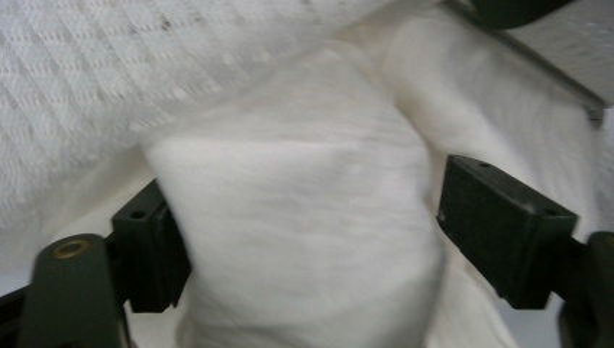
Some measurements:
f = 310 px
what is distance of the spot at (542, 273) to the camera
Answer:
74 millimeters
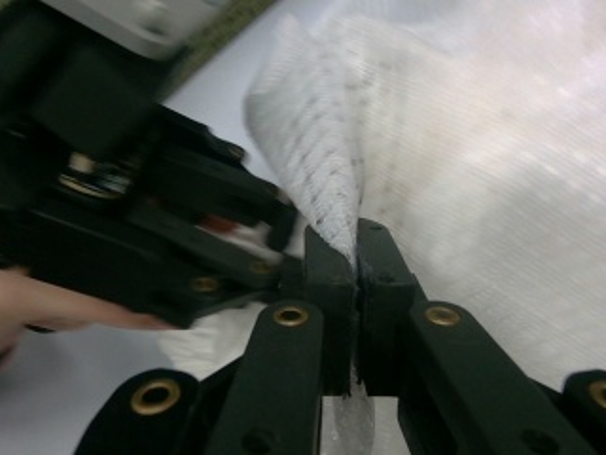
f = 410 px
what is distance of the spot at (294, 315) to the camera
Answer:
74 millimeters
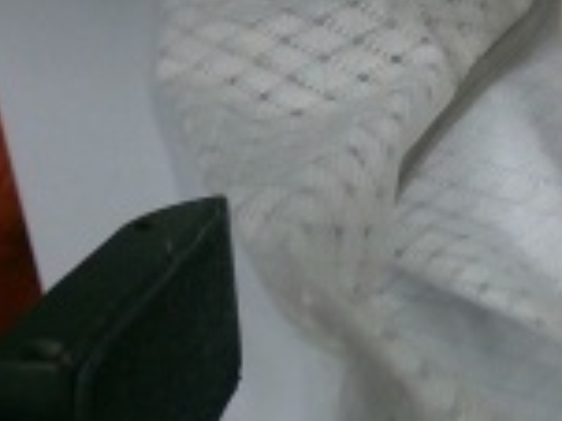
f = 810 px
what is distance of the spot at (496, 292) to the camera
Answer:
154 millimeters
